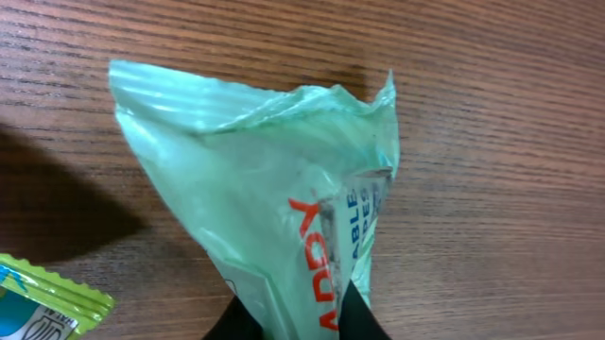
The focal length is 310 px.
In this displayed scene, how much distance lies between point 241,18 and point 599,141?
0.172m

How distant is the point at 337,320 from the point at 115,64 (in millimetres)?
91

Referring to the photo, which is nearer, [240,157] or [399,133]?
[240,157]

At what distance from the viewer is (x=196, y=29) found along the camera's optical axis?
0.298ft

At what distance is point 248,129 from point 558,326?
19.8 cm

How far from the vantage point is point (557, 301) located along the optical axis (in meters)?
0.161

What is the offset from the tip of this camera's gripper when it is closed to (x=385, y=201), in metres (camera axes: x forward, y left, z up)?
(0.024, -0.033, 0.022)

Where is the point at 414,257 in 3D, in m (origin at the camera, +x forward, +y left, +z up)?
(0.130, -0.049, -0.038)

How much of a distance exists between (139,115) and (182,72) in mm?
18

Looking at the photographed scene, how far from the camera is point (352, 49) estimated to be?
10.4cm

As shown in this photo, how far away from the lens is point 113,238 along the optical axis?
0.097 m

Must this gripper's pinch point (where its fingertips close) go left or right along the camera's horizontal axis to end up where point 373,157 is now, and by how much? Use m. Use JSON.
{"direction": "right", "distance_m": 0.026}

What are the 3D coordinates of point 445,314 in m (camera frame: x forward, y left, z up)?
(0.142, -0.068, -0.068)

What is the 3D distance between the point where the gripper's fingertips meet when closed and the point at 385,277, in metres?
0.050

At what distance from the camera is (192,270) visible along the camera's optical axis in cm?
10.6

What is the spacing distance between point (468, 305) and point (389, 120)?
0.332 ft

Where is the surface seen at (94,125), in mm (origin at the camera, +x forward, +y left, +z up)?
(89, 60, 13)

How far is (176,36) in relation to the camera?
0.090 metres

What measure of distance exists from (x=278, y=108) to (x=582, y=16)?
137 mm

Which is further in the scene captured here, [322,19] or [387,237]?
[387,237]

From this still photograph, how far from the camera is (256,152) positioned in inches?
3.68

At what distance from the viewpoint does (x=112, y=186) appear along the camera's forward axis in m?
0.094

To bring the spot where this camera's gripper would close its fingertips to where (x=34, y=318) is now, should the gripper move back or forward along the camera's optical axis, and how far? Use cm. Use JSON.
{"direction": "back", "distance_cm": 2.6}

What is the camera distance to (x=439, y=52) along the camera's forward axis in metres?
0.113
